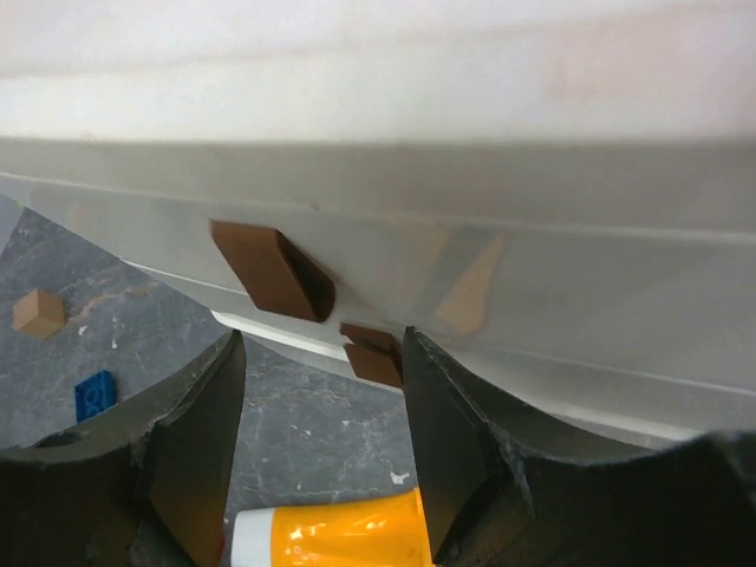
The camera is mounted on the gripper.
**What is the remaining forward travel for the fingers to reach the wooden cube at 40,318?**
178mm

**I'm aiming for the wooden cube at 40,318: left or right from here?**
Left

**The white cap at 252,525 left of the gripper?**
Yep

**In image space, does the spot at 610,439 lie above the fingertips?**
Nope

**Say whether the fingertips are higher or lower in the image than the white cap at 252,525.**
Higher

